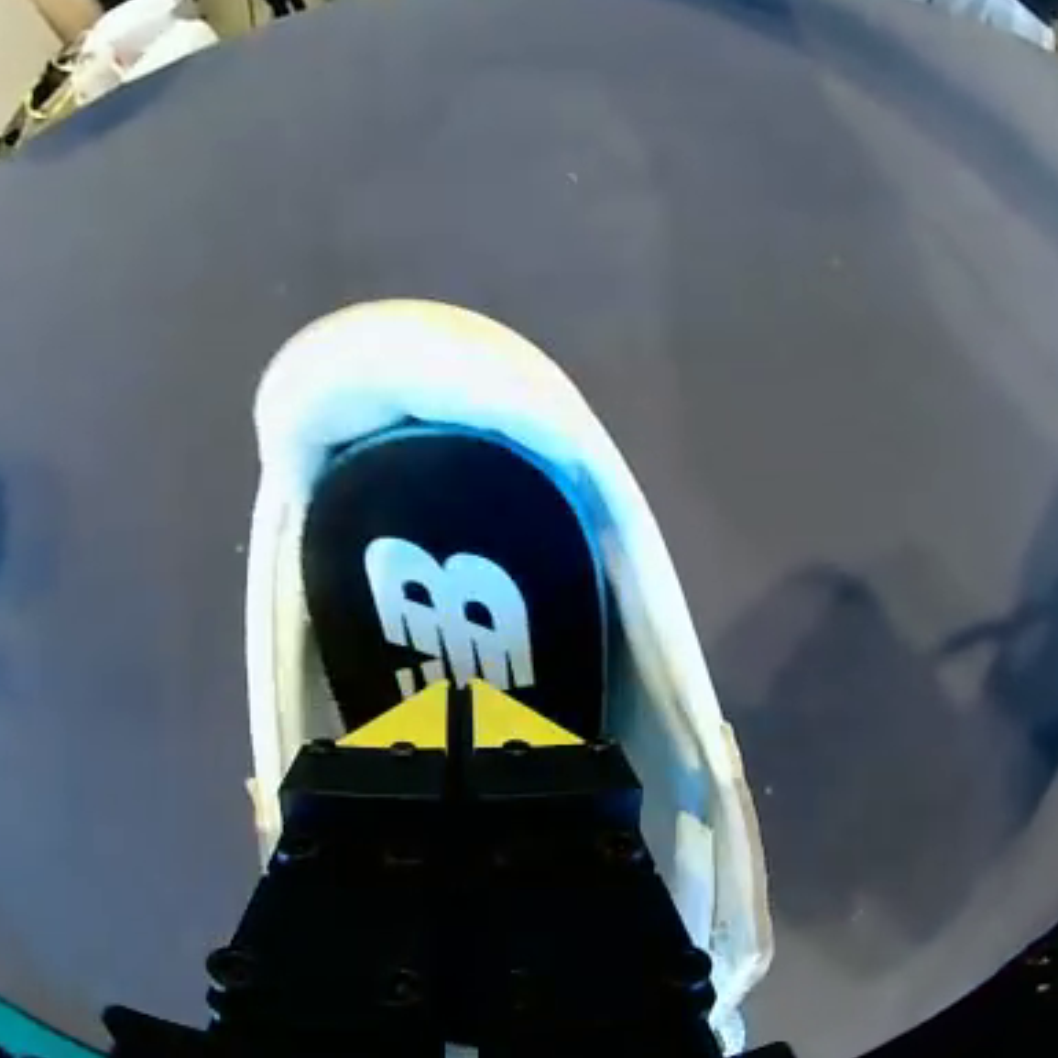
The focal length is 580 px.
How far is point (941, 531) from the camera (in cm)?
16.5
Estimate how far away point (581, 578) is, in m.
0.100
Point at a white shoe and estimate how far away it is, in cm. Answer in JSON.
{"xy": [377, 366], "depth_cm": 8.9}
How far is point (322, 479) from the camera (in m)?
0.100
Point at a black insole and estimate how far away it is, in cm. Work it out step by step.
Location: (452, 564)
Edge pixels: (305, 573), (601, 584)
Size in pixels = √((601 - 305)² + (584 - 573)²) = 296 px
Physical size ≈ 5.6 cm
Distance = focal length × physical size / size in pixels = 580 × 5.6 / 296 = 11.0 cm
